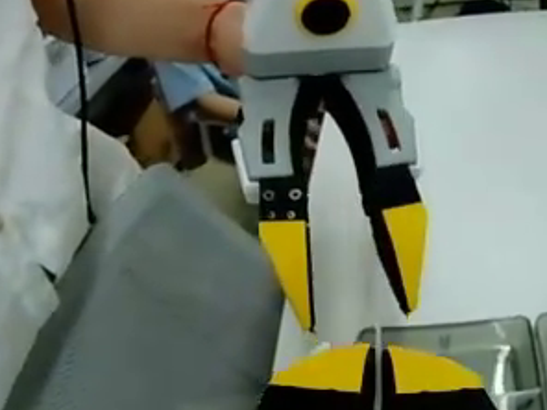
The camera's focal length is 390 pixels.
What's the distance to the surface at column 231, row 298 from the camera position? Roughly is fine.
328 millimetres
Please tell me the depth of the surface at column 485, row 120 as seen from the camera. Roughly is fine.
405 millimetres
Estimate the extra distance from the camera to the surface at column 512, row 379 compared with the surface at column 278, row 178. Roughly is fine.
37 millimetres
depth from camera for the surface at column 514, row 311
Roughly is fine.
252 millimetres
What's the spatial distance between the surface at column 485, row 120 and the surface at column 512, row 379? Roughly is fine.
309 millimetres
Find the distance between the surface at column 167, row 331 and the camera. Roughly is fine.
285 millimetres
